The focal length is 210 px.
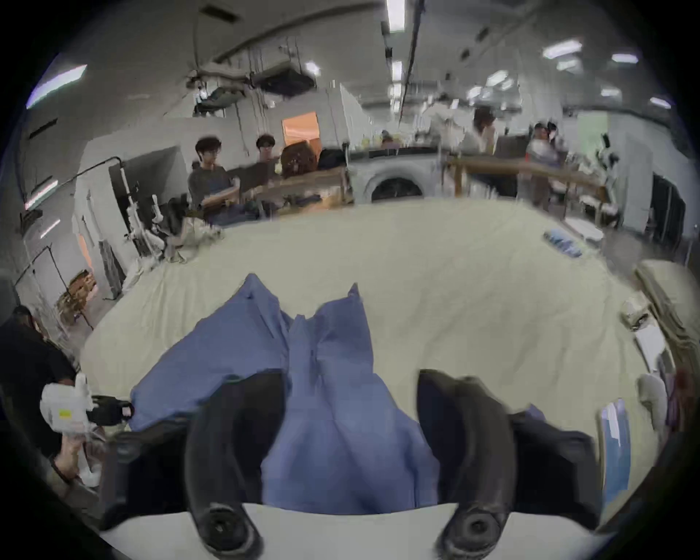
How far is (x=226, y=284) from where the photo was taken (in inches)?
20.01

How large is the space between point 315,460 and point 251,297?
33.4 centimetres

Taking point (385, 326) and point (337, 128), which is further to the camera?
point (337, 128)

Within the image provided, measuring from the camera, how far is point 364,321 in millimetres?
305

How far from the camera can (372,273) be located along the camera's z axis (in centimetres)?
43.5

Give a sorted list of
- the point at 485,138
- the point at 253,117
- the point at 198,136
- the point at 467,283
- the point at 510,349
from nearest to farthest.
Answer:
1. the point at 510,349
2. the point at 467,283
3. the point at 485,138
4. the point at 198,136
5. the point at 253,117

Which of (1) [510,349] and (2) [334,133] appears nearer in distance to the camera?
(1) [510,349]

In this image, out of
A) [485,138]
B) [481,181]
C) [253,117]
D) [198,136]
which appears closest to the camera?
[485,138]

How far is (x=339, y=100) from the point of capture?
14.364 feet

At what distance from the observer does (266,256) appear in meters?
0.617

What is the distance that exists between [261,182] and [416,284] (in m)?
1.509

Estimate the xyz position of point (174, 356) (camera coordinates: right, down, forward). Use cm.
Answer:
(-35.2, 15.3, 29.9)

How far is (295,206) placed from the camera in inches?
75.27

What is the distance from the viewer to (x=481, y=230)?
1.736ft

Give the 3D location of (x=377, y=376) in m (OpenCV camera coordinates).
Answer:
(0.033, 0.115, 0.229)

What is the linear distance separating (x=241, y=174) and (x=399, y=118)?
22.990 feet

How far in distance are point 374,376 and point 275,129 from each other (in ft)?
22.728

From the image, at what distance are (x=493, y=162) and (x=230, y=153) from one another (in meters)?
6.092

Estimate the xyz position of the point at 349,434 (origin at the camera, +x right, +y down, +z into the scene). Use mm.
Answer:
(-1, 157, 174)

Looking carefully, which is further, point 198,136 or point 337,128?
point 337,128

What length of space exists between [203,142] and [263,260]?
1577mm

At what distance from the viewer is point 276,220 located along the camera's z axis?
103.5 centimetres

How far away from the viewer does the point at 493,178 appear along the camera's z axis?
1.593 meters
